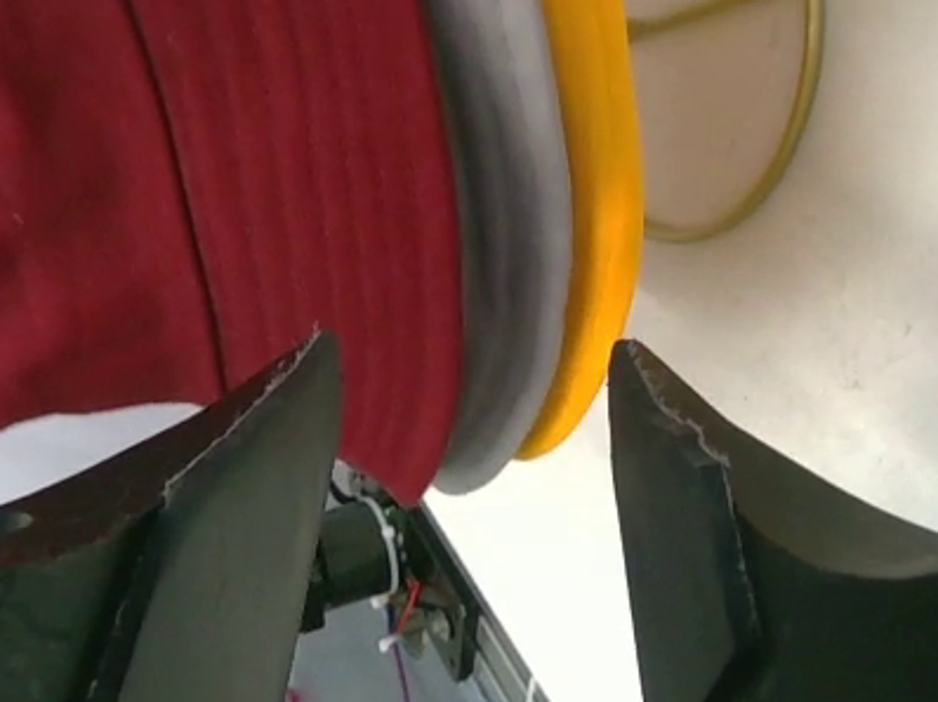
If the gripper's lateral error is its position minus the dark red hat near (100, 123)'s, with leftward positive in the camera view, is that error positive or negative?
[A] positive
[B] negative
[B]
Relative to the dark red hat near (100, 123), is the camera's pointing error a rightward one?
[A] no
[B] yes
[B]
